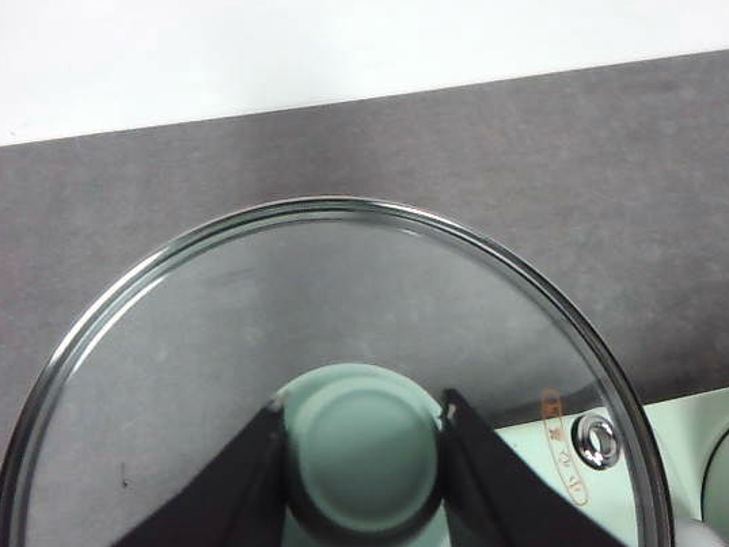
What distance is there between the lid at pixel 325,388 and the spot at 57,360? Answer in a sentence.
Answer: The lid at pixel 325,388 and the spot at 57,360 sit about 7.9 cm from each other.
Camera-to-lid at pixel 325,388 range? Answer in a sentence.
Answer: The estimated depth of the lid at pixel 325,388 from the camera is 11.0 cm.
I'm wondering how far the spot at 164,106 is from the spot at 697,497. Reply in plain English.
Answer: Straight-line distance, the spot at 697,497 to the spot at 164,106: 46.1 cm.
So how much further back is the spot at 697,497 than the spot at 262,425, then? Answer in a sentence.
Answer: The depth gap between the spot at 262,425 and the farther spot at 697,497 is 23.8 cm.
